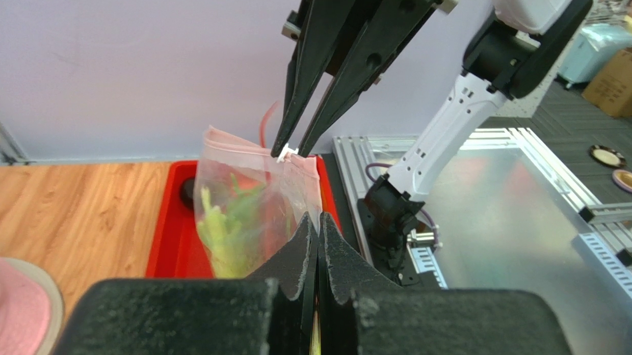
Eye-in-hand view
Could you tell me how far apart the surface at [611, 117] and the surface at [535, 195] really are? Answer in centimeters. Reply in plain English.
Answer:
About 281.0 cm apart.
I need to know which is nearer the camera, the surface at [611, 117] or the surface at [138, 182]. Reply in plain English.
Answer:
The surface at [138, 182], it seems.
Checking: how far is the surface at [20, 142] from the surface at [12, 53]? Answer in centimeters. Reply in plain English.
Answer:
They're about 22.3 cm apart.
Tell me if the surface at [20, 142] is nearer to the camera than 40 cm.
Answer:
Nope
